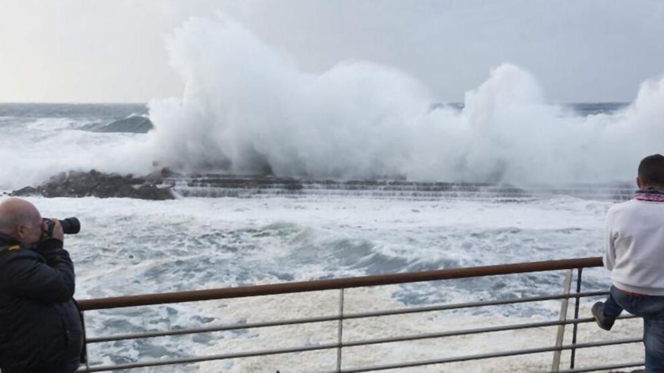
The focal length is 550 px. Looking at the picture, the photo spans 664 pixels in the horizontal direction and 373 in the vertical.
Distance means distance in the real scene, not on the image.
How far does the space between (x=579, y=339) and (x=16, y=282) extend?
18.1 feet

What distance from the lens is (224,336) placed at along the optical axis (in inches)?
231

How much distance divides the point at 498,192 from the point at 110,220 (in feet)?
34.1

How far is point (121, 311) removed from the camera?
6.38m

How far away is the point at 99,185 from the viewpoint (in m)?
15.5

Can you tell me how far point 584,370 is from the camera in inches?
114

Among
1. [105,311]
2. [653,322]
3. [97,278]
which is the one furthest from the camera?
[97,278]

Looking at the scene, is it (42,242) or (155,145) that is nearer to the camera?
(42,242)

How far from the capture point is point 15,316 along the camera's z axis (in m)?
1.88

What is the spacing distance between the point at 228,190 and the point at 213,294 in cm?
1353

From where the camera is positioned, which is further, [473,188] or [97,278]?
[473,188]

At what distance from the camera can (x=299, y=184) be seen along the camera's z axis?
651 inches

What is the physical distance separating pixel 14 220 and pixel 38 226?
0.26 feet

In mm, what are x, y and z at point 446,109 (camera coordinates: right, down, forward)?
(4564, -3072, 21844)

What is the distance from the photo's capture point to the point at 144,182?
16.3m

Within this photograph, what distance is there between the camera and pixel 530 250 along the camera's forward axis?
9.65m

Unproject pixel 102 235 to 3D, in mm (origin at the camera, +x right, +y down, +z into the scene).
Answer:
(-4378, 927, 10414)

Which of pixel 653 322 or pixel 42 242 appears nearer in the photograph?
pixel 42 242

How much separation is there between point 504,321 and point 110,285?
17.1 feet

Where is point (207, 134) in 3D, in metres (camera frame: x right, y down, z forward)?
(-4.59, -1.92, 20.20)

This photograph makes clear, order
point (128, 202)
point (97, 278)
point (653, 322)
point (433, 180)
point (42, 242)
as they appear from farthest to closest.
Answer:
point (433, 180) → point (128, 202) → point (97, 278) → point (653, 322) → point (42, 242)

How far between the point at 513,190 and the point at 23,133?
96.0 ft

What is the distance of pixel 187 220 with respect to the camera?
1192cm
